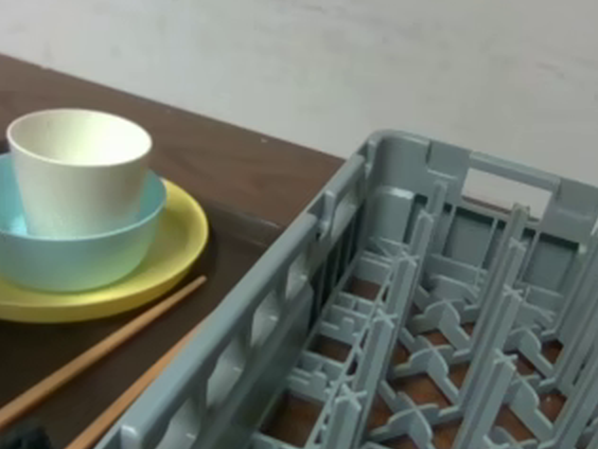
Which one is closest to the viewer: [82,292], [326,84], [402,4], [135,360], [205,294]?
[135,360]

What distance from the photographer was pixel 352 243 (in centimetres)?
42.1

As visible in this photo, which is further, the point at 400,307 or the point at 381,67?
the point at 381,67

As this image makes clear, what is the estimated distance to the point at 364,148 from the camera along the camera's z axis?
0.412 meters

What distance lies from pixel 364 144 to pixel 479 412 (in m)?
0.206

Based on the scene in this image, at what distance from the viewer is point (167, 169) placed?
552 mm

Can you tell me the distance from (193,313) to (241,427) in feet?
0.400

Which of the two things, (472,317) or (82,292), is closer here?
(82,292)

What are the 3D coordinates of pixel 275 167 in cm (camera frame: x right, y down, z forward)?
(-2.1, -5.4, 59.3)

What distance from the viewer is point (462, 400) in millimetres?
328

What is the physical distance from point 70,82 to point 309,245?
493 mm

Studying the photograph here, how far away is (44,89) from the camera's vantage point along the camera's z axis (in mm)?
674

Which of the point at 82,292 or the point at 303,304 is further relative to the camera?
the point at 82,292

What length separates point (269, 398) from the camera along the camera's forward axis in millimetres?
305

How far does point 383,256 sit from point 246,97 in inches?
10.77

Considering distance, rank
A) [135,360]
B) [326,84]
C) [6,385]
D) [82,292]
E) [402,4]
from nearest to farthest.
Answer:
[6,385]
[135,360]
[82,292]
[402,4]
[326,84]

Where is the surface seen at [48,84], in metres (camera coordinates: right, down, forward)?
(-0.267, -0.150, 0.687)

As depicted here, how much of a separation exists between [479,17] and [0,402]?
466 millimetres

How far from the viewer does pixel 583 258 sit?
407 millimetres

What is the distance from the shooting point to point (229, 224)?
0.476 metres

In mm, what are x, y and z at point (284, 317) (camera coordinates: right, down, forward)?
(-6, 45, 300)

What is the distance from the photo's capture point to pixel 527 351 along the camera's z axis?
1.253 feet

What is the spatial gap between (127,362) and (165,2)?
0.433 metres
